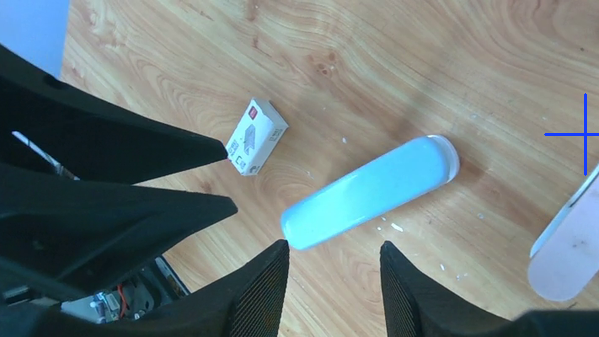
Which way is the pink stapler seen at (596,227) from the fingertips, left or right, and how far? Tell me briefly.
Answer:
Just about 10.8 cm right.
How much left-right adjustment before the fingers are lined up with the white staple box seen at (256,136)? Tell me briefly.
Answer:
About 6.4 cm left.
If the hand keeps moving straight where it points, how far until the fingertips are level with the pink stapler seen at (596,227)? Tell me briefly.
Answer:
The pink stapler seen at (596,227) is 0.6 cm ahead.
